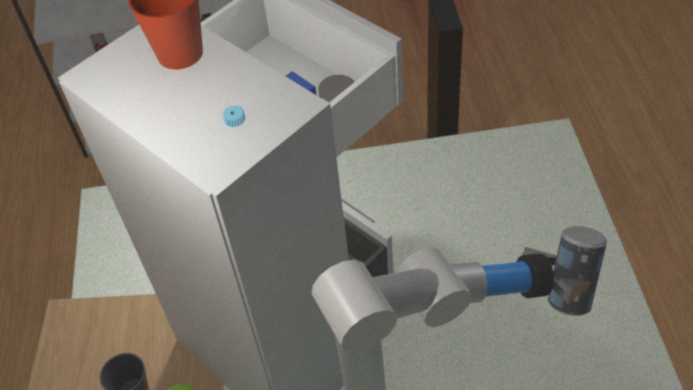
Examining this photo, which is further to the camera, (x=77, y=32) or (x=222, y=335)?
(x=77, y=32)

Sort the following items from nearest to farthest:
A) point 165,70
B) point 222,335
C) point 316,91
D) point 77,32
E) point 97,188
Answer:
point 165,70
point 316,91
point 222,335
point 97,188
point 77,32

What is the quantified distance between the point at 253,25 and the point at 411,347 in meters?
0.69

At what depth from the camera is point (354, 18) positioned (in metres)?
1.17

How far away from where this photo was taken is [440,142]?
6.335 feet

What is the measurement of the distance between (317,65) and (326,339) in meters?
0.45

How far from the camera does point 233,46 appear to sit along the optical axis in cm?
112.6

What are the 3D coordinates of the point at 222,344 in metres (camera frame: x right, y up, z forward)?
(-0.205, -0.248, 1.390)

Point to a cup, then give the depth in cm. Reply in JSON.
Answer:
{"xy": [172, 30], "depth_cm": 104.3}

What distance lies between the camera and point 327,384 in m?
1.50

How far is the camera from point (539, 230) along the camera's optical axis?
1.76 meters

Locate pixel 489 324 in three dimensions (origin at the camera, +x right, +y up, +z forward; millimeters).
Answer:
(276, -251, 1625)

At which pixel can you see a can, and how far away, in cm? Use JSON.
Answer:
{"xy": [578, 265], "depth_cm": 122.1}

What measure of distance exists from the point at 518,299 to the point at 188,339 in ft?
2.11

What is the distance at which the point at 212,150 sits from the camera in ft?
3.31

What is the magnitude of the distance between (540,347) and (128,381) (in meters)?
0.79

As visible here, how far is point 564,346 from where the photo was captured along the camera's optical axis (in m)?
1.58

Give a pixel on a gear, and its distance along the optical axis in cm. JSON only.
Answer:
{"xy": [233, 116], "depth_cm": 102.6}

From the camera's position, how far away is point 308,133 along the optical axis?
3.423 feet

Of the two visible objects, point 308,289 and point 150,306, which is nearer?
point 308,289
